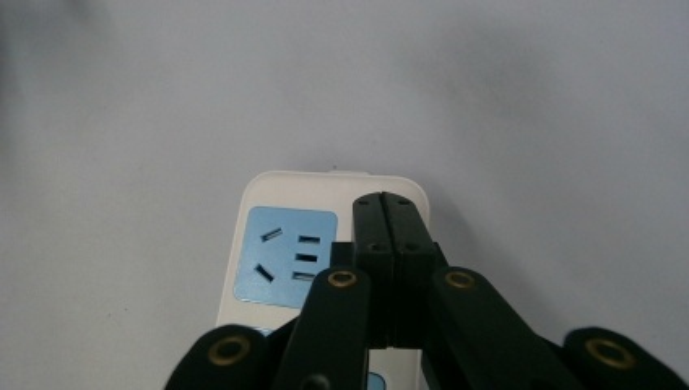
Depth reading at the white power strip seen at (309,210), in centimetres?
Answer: 13
